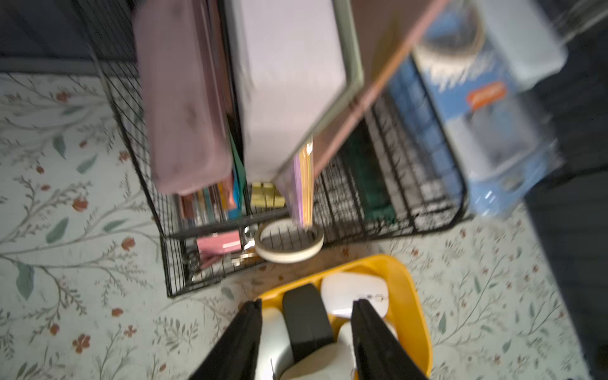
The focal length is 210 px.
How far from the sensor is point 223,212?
26.8 centimetres

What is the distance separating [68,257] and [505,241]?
731 mm

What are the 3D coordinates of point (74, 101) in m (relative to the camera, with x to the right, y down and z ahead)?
(-0.314, -0.113, 0.292)

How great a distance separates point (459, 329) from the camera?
0.369 meters

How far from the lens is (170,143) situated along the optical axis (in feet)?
0.650

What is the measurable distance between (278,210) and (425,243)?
0.283 meters

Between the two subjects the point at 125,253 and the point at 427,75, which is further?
the point at 125,253

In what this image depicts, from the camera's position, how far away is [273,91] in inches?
3.31

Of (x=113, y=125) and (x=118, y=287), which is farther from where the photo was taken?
(x=113, y=125)

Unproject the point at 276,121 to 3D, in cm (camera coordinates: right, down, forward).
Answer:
(-1.4, -3.2, 10.8)

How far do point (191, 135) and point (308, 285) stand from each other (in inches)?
9.08

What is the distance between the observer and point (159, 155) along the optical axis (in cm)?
20.3

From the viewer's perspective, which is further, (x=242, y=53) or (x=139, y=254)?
(x=139, y=254)

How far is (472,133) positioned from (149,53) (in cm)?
29.3

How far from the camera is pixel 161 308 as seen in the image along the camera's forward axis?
0.866 ft

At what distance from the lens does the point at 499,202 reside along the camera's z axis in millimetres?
144

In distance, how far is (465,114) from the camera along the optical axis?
0.146 meters
